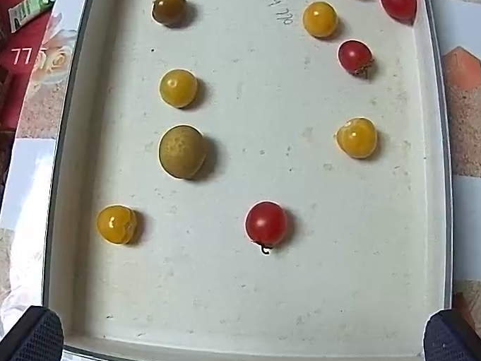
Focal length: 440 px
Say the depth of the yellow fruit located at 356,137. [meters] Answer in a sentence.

Looking through the camera, the yellow fruit located at 356,137 is about 0.225 meters away.

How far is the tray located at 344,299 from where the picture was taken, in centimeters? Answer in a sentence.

Looking through the camera, the tray located at 344,299 is about 22.7 centimeters away.

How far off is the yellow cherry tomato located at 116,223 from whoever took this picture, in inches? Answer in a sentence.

In camera coordinates, the yellow cherry tomato located at 116,223 has a depth of 9.0 inches.

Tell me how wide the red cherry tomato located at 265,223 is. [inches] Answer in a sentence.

The estimated width of the red cherry tomato located at 265,223 is 0.9 inches.

